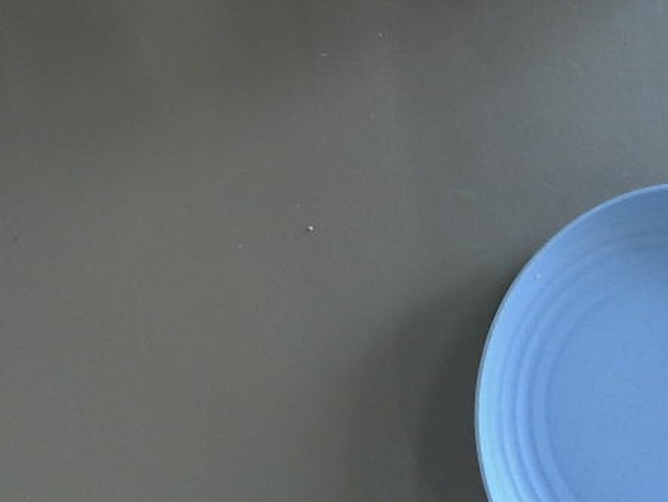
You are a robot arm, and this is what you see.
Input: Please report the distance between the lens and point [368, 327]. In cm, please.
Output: Approximately 34 centimeters.
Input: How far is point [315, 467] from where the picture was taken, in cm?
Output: I'd say 33 centimeters.
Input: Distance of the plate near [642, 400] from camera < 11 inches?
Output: no
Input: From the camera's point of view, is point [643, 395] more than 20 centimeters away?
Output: yes
